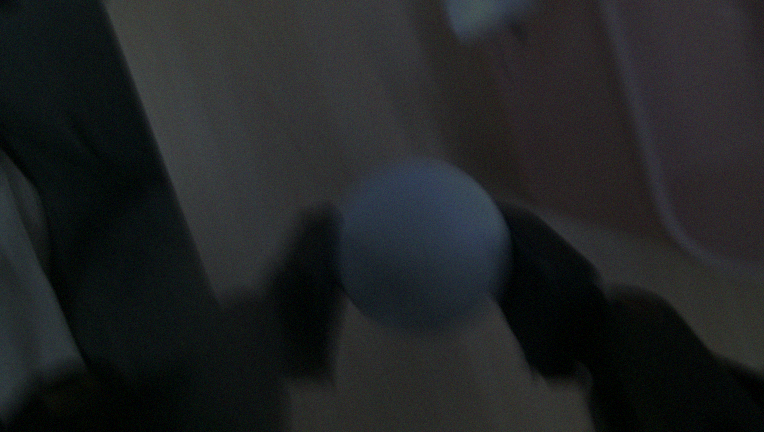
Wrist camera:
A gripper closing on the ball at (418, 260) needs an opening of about 36 mm.
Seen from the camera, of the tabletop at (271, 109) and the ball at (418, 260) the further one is the tabletop.
